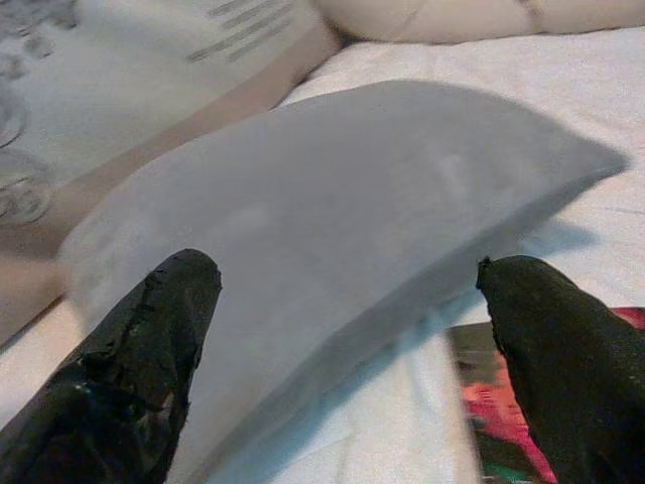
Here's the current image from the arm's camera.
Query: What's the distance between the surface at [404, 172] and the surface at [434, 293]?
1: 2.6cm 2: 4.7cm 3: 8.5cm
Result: 3
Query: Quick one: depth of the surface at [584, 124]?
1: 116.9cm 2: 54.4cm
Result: 2
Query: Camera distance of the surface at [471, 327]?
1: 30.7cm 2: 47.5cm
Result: 1
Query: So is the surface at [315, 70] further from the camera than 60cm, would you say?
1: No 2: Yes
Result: 2
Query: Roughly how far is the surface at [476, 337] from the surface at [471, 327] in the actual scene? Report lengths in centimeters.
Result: 1.0cm
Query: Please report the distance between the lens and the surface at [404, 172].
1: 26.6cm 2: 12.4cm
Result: 1
